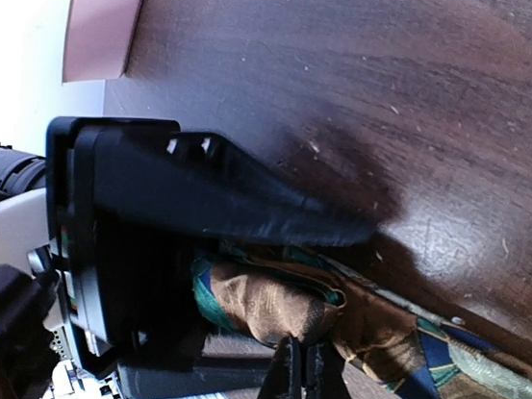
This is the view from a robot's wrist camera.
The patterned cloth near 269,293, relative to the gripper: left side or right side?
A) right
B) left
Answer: B
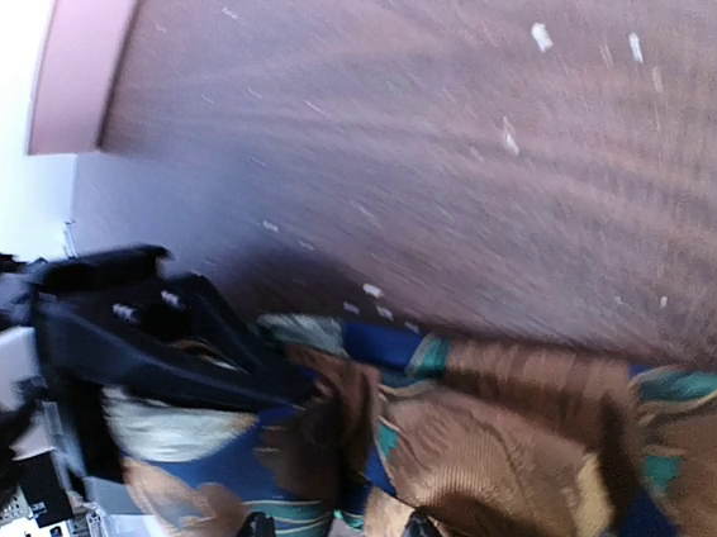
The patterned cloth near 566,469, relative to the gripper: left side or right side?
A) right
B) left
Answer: A
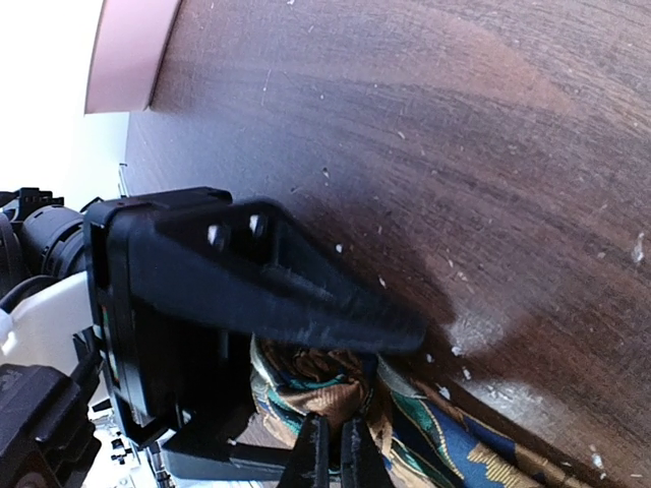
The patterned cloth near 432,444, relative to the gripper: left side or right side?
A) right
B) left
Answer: A
